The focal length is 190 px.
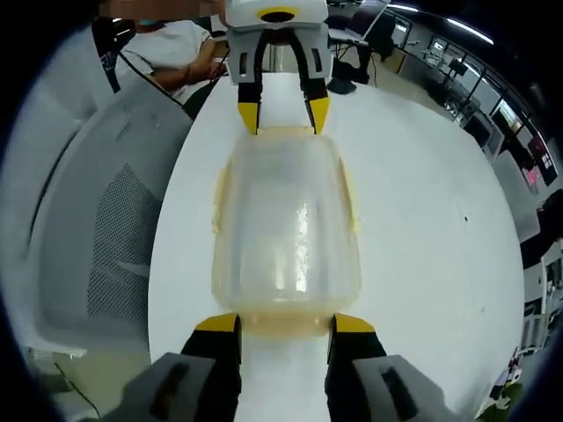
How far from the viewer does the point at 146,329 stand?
17.8cm

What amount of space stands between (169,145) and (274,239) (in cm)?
28.1

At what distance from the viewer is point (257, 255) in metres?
0.183

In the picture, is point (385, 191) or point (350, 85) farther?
point (350, 85)

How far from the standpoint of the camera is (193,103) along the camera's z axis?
557 millimetres

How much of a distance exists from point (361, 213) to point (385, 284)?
10.6cm

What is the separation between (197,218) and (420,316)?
1.150 ft

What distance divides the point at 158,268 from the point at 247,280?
135mm

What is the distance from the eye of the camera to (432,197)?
27.2cm

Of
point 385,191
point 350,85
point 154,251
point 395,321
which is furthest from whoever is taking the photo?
point 350,85

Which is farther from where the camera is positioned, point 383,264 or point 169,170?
point 169,170

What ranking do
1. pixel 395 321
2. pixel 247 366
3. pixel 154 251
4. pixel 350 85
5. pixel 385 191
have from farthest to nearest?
pixel 350 85 > pixel 385 191 > pixel 154 251 > pixel 395 321 > pixel 247 366

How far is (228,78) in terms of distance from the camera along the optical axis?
41.1 cm

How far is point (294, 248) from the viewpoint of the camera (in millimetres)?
186

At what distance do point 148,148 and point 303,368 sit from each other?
1.339 ft

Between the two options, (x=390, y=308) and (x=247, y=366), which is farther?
(x=390, y=308)

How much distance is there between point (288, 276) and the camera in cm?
17.4

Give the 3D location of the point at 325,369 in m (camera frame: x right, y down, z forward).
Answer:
(0.053, 0.175, 0.166)

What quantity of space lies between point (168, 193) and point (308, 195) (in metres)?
0.211

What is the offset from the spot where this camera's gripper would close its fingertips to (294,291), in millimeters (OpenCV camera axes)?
(0, 10, 41)

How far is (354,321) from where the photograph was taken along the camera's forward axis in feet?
0.295

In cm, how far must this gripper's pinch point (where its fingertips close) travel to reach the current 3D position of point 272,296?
4.6

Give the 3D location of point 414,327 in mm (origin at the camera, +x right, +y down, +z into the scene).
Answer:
(190, 150, 183)

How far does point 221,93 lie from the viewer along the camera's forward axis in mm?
369

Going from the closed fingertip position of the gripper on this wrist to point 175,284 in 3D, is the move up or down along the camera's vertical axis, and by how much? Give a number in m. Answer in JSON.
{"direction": "down", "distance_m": 0.022}

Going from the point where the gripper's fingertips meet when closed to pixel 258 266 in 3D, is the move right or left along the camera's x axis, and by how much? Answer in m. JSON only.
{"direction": "left", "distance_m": 0.035}

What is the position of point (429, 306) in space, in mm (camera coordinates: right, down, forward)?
(225, 127, 194)
